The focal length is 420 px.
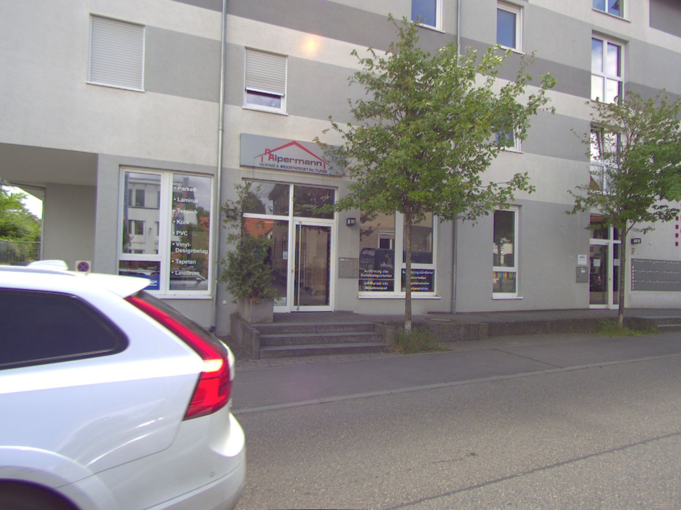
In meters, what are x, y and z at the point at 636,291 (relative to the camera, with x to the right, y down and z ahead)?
(10.05, 1.19, 14.79)

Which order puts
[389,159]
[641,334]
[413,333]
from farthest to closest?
1. [641,334]
2. [413,333]
3. [389,159]

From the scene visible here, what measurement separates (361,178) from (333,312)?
122 inches

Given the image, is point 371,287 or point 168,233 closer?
point 168,233

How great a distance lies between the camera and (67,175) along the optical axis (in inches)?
413

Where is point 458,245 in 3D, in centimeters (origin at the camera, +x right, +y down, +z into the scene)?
(323, -24, 1178)

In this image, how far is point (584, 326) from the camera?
11.4m

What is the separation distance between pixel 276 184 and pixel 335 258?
2298 mm

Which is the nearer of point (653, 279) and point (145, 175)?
point (145, 175)

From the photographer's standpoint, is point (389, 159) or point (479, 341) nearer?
point (389, 159)

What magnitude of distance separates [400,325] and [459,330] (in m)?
1.35

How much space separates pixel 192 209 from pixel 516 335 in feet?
25.4

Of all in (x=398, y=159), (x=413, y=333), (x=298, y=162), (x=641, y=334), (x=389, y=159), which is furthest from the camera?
(x=641, y=334)

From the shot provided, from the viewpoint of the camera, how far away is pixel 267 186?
10701 mm

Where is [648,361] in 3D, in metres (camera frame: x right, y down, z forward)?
(5.42, 1.81, 7.67)

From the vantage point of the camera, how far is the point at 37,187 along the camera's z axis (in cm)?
1116

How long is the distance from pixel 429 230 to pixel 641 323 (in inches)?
242

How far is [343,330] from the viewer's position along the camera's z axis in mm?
8204

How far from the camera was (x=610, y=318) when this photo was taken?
11.3 metres

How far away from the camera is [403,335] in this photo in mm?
8237

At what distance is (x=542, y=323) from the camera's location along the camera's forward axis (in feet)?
35.6

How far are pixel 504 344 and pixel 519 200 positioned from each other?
5500 millimetres

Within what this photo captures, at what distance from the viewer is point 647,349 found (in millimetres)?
8802
